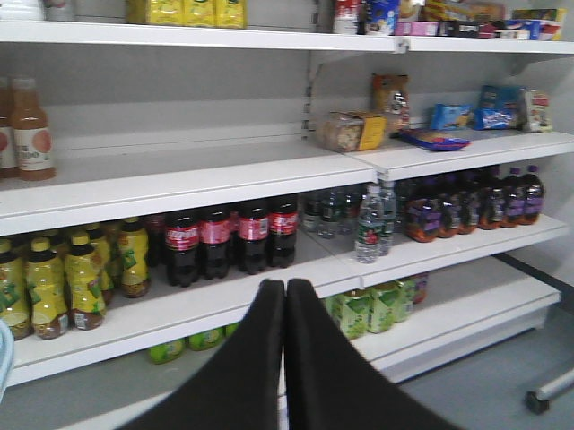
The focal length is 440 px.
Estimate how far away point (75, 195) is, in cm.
82.0
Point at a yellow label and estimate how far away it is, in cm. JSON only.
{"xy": [82, 269], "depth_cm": 86.7}
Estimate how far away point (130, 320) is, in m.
0.95
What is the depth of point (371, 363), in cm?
123.2
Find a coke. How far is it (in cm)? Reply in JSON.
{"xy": [182, 227], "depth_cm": 102.2}
